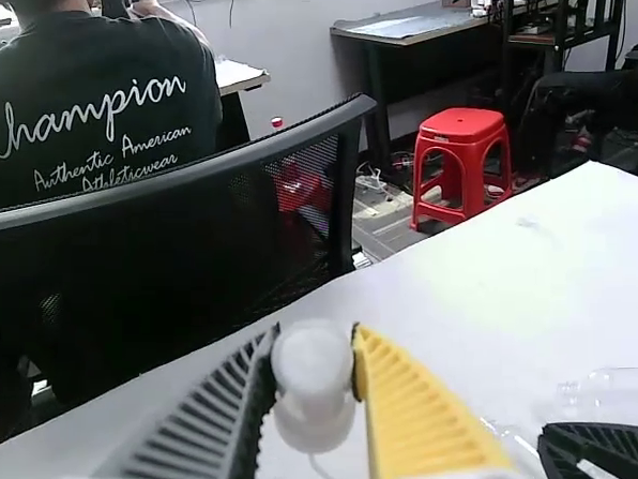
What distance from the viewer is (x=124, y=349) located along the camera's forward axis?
59.2cm

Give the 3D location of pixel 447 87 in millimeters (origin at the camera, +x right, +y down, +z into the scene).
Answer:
(620, -731, 2312)

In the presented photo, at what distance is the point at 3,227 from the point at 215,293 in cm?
23.9

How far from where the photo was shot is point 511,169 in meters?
1.98

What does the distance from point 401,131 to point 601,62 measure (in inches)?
39.14

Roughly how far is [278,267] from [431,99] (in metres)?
1.92

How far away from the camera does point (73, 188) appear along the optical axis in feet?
2.58

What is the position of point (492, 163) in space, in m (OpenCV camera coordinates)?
(0.685, -0.299, 1.888)

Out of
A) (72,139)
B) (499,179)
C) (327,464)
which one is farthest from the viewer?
(499,179)

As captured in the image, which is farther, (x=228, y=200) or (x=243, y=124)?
(x=243, y=124)

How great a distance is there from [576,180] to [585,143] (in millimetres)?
1653

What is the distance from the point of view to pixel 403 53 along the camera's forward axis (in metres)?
2.06

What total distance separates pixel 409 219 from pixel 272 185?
147.5 centimetres

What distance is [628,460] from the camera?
0.17m

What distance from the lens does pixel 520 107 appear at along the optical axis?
2.06 metres

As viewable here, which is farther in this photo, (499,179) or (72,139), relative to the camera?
(499,179)

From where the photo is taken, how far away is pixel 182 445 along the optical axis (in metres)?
0.09

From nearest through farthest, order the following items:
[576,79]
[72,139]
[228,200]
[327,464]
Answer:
[327,464] < [228,200] < [72,139] < [576,79]

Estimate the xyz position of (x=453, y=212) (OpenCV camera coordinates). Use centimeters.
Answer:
(49.2, -9.8, 175.4)

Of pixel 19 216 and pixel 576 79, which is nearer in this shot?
pixel 19 216

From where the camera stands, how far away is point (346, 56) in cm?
214.3

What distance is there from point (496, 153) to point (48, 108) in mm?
1581

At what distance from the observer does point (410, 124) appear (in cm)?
232.7
